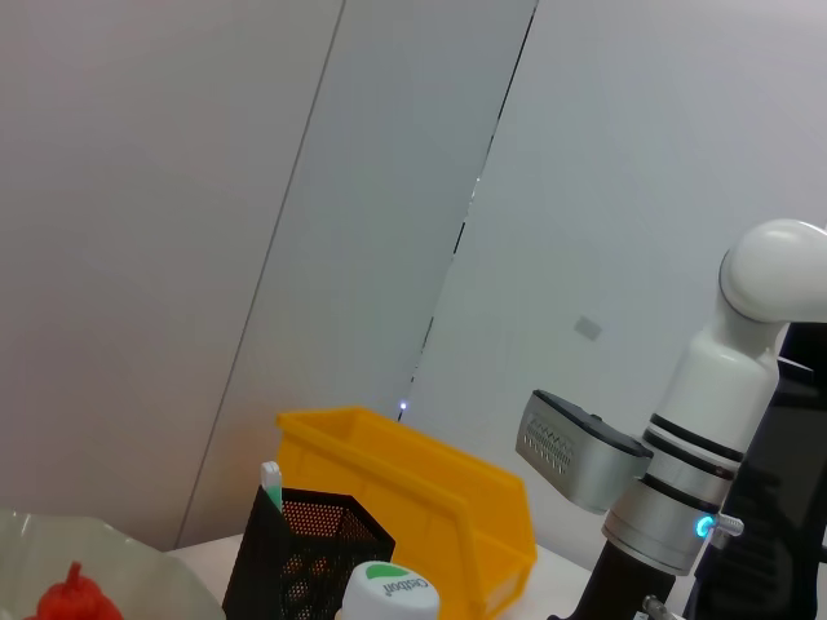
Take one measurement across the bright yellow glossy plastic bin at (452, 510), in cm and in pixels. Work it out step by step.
Physical span ≈ 23.3 cm
Edge pixels: (318, 411), (524, 586)
Span in pixels = √((524 - 318)² + (586 - 411)²) = 270 px
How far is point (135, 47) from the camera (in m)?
0.481
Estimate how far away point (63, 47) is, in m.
0.440
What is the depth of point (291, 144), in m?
0.642
